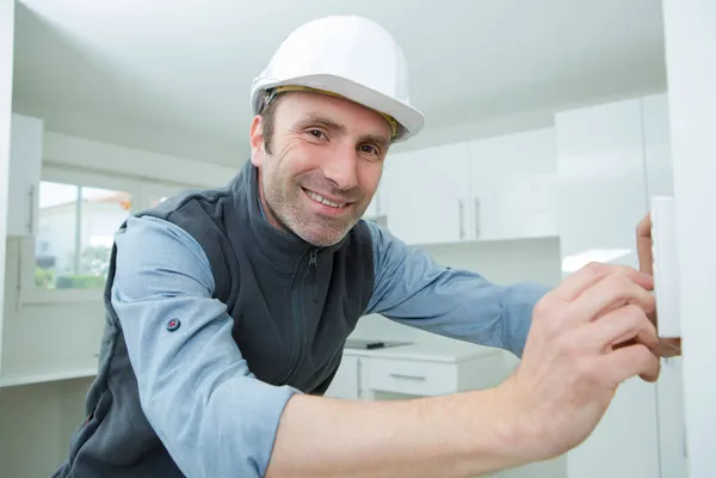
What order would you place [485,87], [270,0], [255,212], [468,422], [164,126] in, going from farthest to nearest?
[164,126] → [485,87] → [270,0] → [255,212] → [468,422]

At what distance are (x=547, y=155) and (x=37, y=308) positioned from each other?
3.43 metres

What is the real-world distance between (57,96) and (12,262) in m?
1.10

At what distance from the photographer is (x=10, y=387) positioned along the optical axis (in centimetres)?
342

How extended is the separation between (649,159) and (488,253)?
137 cm

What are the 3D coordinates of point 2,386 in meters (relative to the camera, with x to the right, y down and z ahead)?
(-2.03, 0.84, 3.13)

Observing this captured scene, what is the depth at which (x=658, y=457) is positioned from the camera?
270 centimetres

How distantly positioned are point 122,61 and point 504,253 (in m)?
2.70

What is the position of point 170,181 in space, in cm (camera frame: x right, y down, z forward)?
(-153, -47, 446)

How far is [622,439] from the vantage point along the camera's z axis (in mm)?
2789

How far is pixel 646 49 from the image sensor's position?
2.74 metres

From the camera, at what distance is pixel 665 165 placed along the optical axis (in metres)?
2.79

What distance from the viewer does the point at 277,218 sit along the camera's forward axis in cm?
116

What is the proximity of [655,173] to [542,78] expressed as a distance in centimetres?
82

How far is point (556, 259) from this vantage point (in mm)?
3619

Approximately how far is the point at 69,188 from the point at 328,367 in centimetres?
326

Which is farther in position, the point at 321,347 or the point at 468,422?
the point at 321,347

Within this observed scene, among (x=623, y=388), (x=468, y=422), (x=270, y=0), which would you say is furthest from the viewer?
(x=623, y=388)

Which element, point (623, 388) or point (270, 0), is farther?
point (623, 388)

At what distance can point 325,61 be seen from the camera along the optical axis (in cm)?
92

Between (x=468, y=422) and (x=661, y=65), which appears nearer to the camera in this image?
(x=468, y=422)

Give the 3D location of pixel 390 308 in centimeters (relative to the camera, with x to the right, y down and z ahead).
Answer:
(8, 18, 138)

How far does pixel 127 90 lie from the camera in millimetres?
3359
